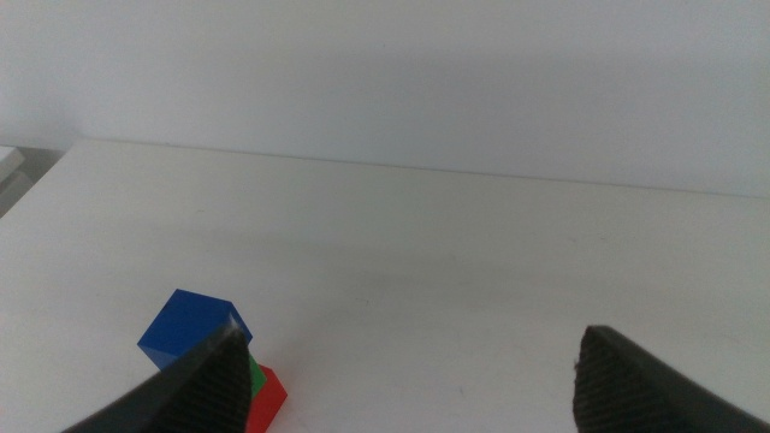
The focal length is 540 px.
Q: Measured only along the gripper's pointing direction, how far away from the fingertips is the blue cube seen at column 188, row 327? Round it.
A: 24 cm
Q: How big is the sideways gap from the hand to the blue cube seen at column 188, row 327, and which way? Round it.
A: Left: 15 cm
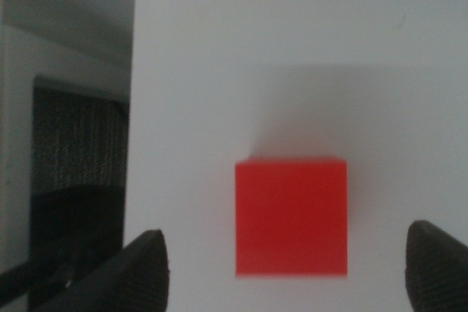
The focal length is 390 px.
Q: Measured only along the gripper's pointing direction, how far away from the fingertips is the red cube? Round it.
A: 5 cm
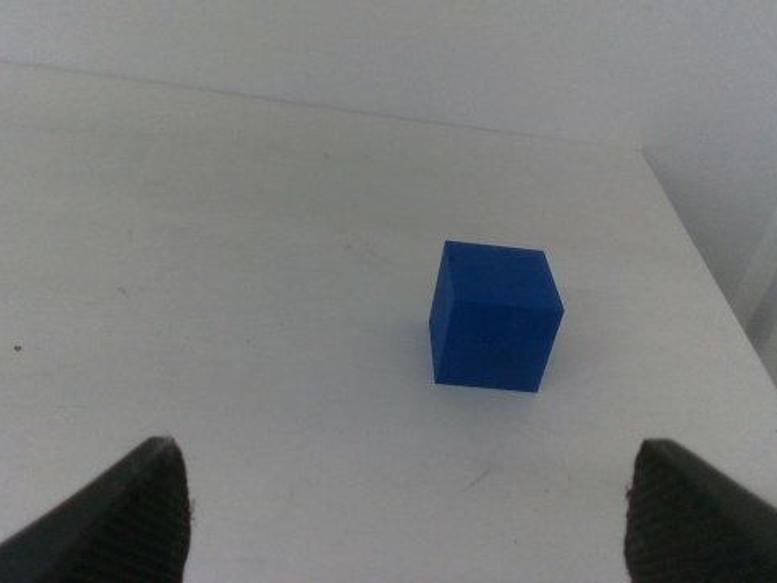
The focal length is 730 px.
Q: Measured only along the gripper's pointing direction, how far away from the fingertips is the blue cube? Round it.
A: 21 cm
